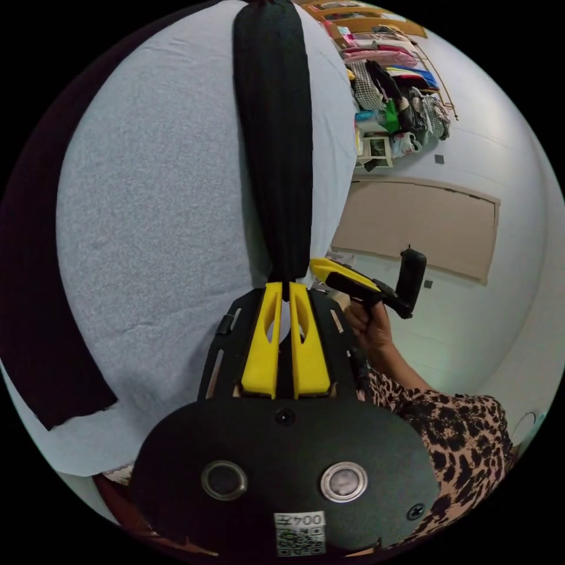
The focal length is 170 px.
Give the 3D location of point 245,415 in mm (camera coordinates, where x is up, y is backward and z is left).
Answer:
(-43, -45, 13)

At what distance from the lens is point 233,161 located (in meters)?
0.13

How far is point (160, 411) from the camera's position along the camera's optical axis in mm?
121

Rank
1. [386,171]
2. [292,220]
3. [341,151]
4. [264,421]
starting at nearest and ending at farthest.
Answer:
[264,421], [292,220], [341,151], [386,171]

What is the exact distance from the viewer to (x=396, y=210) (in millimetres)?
1763

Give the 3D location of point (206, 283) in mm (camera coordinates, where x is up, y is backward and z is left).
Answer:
(4, -148, 74)

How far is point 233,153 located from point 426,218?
8.119 feet

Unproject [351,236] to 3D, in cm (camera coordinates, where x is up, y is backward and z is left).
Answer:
(76.6, -229.2, -99.4)

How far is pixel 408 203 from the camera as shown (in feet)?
5.36

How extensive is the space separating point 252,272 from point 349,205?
2433 mm

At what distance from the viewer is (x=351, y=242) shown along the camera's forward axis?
7.636ft

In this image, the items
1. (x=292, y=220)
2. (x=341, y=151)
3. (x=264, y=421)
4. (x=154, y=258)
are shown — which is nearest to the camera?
(x=264, y=421)

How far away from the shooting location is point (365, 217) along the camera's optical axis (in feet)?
6.75

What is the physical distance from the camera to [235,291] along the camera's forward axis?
0.583 ft

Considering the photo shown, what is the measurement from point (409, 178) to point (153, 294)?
260.0 cm

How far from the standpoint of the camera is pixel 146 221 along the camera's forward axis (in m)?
0.09

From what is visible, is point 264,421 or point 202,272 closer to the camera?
point 264,421

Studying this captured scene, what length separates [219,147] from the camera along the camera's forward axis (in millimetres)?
114

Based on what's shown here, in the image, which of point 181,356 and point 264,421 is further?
point 181,356

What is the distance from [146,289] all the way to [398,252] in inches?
100.41

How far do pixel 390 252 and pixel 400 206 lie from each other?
0.66 m

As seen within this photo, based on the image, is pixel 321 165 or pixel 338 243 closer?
pixel 321 165

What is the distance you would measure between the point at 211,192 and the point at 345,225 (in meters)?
2.49
